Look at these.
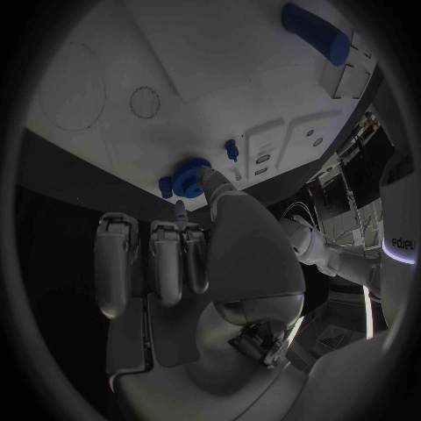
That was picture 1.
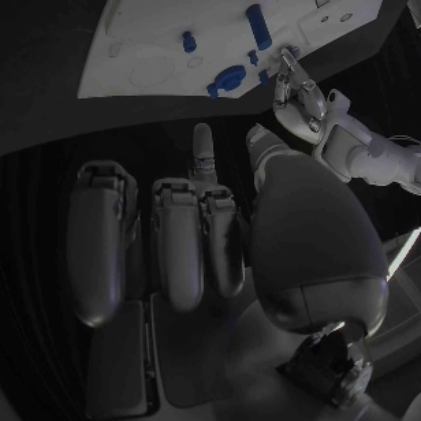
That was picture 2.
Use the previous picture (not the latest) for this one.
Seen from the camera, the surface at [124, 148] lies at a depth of 9.5 centimetres.
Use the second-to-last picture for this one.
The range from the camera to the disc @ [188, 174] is 14.6 centimetres.
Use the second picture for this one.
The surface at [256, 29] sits 13.7 centimetres from the camera.
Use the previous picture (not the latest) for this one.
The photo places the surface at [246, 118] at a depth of 10.8 centimetres.
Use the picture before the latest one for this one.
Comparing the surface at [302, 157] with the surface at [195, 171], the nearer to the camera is the surface at [195, 171].
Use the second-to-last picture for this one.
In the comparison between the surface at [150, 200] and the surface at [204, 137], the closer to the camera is the surface at [204, 137].
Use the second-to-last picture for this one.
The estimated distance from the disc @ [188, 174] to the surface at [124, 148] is 8.0 centimetres.
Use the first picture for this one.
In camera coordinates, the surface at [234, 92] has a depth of 7.9 centimetres.
